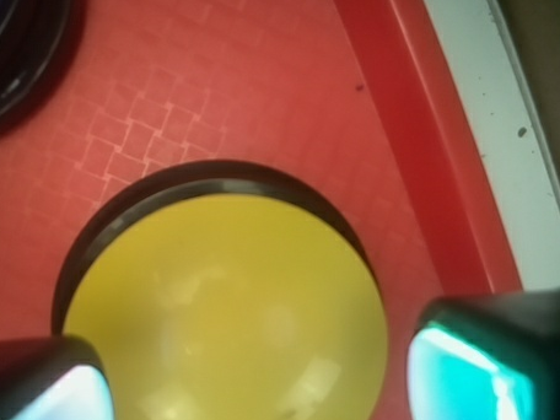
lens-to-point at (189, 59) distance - 11.3 centimetres
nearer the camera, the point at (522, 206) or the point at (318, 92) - the point at (318, 92)
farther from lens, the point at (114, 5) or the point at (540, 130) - the point at (540, 130)
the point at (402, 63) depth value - 11.0 centimetres
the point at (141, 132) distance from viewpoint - 11.1 centimetres
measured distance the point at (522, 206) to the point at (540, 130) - 2.7 centimetres
